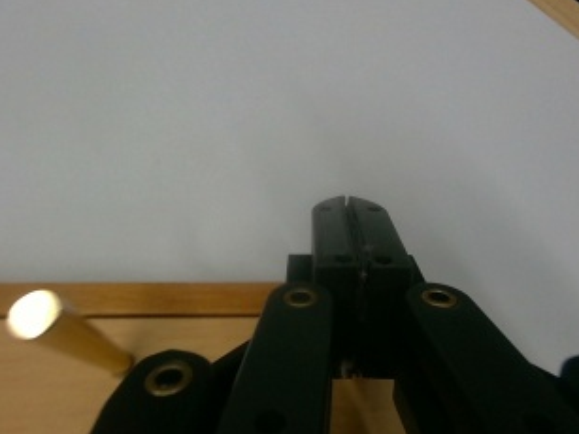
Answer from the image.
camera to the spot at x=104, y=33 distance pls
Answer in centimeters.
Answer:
~18.8 centimeters
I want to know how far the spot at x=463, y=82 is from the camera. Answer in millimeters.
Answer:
~177 millimeters
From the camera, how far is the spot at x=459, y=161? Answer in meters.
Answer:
~0.155 meters
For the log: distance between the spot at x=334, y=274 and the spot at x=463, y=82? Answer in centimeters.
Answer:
~13.8 centimeters
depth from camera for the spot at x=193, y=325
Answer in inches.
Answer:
~4.8 inches
